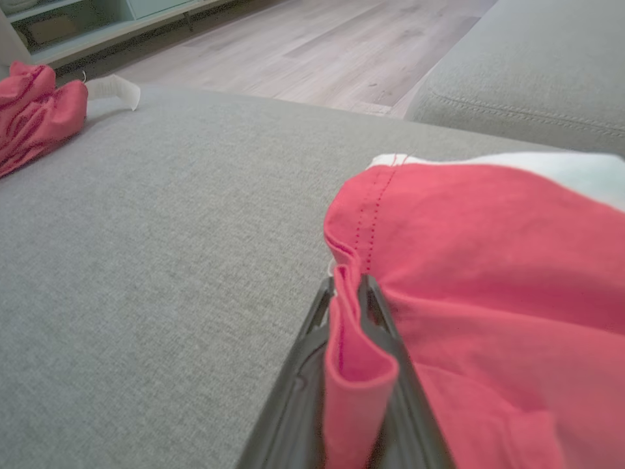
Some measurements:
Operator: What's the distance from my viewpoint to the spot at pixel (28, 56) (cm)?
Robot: The distance from the camera to the spot at pixel (28, 56) is 147.4 cm.
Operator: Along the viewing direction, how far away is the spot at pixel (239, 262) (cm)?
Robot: The distance between the lens and the spot at pixel (239, 262) is 16.7 cm.
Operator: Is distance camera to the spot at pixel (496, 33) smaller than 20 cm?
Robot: no
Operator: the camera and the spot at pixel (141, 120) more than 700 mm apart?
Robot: no
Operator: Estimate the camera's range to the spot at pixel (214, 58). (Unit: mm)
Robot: In this image, the depth of the spot at pixel (214, 58) is roughly 1742 mm.
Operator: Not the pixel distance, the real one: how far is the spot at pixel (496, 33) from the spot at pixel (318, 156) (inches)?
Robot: The vector from the spot at pixel (496, 33) to the spot at pixel (318, 156) has a length of 16.8 in.
